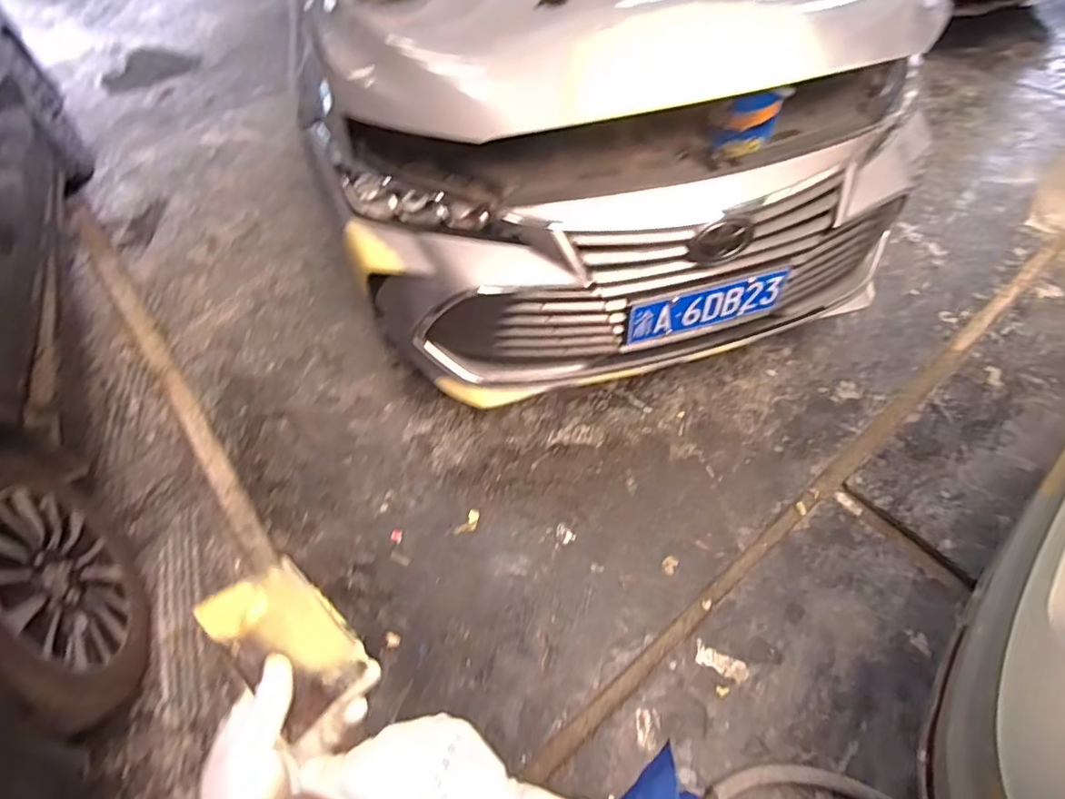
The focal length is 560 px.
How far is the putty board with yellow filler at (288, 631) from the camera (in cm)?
39.9
